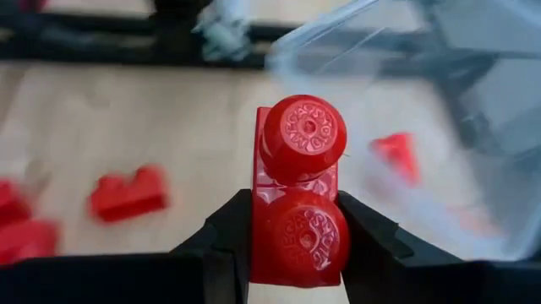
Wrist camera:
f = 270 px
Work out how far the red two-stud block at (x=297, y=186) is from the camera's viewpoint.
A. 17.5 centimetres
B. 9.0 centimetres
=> B
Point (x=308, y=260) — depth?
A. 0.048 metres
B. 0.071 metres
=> B
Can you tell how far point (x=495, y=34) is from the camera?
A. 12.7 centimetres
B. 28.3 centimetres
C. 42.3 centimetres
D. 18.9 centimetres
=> B
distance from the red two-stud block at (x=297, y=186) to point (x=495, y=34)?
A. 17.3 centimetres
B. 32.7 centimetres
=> B
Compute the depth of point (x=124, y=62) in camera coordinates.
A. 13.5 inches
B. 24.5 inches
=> A
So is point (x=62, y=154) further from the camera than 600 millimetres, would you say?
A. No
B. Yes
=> A
